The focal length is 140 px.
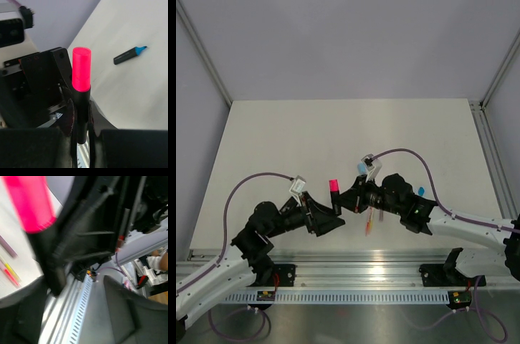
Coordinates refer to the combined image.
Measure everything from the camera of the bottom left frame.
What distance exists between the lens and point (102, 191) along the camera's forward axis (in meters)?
0.119

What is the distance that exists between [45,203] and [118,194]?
73mm

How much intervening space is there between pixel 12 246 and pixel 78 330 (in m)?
0.295

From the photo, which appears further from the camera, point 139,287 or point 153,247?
point 139,287

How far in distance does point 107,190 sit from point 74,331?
1.204ft

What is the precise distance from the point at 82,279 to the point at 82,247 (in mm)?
371

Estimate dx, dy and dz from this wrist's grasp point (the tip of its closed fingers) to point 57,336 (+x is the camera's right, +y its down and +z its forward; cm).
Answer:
(-5.7, 16.5, 17.6)

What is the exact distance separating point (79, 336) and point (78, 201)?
0.373m

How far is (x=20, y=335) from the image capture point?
8.4 centimetres

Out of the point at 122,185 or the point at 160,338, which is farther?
the point at 122,185

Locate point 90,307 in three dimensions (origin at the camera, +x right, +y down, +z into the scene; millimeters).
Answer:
(24, 169, 481)

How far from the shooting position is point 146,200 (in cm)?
22.3

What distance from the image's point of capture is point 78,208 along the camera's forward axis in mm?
118

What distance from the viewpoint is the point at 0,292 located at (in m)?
0.267

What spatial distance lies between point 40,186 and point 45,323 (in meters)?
0.310

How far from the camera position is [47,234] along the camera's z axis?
10.2 centimetres

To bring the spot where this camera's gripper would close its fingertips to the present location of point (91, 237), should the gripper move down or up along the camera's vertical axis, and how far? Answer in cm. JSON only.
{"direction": "up", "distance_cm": 4.3}

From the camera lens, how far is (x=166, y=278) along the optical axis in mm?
1400

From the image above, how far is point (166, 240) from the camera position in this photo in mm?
732

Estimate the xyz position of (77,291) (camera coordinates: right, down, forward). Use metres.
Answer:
(-0.022, 0.105, 0.462)

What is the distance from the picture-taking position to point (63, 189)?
0.721m

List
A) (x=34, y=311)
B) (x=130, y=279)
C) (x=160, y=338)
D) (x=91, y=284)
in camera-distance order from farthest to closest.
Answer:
(x=130, y=279) > (x=91, y=284) > (x=34, y=311) > (x=160, y=338)

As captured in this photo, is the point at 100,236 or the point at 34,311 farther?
the point at 100,236

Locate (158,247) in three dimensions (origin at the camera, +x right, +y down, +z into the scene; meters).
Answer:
(0.403, -0.070, 0.754)

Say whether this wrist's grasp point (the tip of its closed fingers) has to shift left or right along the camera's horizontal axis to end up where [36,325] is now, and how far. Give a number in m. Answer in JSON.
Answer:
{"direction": "left", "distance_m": 0.034}

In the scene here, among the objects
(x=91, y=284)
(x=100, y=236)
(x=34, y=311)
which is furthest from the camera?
(x=91, y=284)

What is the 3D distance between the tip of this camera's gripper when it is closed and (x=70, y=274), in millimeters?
331
